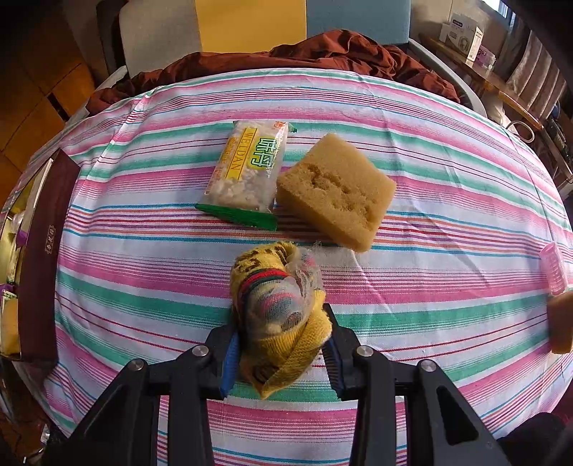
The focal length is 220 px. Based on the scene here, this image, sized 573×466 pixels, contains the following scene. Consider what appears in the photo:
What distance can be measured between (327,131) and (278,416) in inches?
9.37

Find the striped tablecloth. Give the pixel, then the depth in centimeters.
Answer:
[447, 200], 15.8 centimeters

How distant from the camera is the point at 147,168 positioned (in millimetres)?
184

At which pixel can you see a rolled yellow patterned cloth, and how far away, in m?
[279,308], 0.087 m

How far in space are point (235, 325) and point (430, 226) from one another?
0.163 m

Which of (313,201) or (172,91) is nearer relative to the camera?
(313,201)

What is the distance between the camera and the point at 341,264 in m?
0.144

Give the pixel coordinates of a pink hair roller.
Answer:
(554, 267)

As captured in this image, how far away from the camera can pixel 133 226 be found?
0.159 metres

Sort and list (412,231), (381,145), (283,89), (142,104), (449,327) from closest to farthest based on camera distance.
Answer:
(449,327) → (412,231) → (381,145) → (283,89) → (142,104)

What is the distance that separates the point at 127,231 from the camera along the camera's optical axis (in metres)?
0.158

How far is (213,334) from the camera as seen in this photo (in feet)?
0.293

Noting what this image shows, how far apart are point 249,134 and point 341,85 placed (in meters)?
0.174

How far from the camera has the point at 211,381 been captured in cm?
6.5

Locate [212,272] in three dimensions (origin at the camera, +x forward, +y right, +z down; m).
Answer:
(0.144, -0.047, 0.015)

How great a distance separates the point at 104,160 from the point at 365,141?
31.6cm

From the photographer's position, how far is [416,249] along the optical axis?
0.145m

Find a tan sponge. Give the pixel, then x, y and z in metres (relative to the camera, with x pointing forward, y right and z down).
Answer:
(336,193), at (0.128, 0.034, -0.034)

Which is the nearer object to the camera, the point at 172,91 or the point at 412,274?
the point at 412,274

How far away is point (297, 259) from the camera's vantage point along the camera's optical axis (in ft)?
0.353

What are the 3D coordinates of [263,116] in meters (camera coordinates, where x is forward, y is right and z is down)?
(0.201, -0.020, -0.141)
